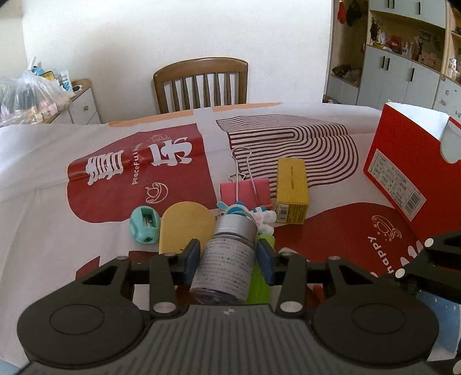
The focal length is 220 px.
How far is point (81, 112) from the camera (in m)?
0.697
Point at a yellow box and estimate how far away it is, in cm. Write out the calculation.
Position in the image: (291, 190)
Edge pixels: (276, 190), (308, 192)
Apparent size = sqrt((308 - 276)^2 + (192 - 190)^2) = 32 px
Physical size ≈ 3.1 cm
Depth = focal length * physical size / apparent size = 220 * 3.1 / 32 = 21.3 cm
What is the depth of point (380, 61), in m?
1.526
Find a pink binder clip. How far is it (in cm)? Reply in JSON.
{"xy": [245, 190], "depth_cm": 21.9}
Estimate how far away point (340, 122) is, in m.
0.366
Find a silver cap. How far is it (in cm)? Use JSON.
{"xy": [236, 226], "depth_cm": 16.2}
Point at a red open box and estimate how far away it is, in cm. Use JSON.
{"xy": [409, 170], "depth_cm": 18.4}
